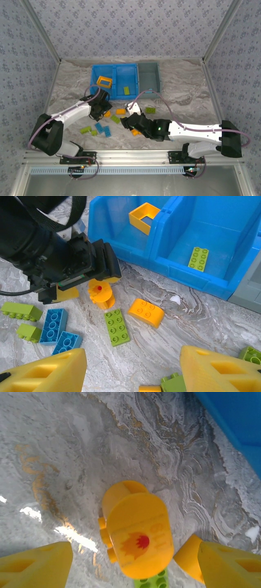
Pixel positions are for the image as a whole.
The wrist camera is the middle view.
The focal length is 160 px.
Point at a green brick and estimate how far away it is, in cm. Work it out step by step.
Position in the image: (117, 326)
Edges: (111, 310), (121, 344)
Apparent size = √((121 - 111)² + (344 - 310)²) = 35 px
Physical size ≈ 6.5 cm
Depth = focal length × physical size / apparent size = 160 × 6.5 / 35 = 29.7 cm
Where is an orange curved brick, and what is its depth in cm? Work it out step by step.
Position in the image: (146, 312)
Edges: (132, 304), (161, 320)
Apparent size = √((161 - 132)² + (320 - 304)²) = 33 px
Physical size ≈ 6.0 cm
Depth = focal length × physical size / apparent size = 160 × 6.0 / 33 = 29.1 cm
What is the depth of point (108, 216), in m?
0.360
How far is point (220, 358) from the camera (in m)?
0.072
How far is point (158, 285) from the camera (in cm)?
33.1
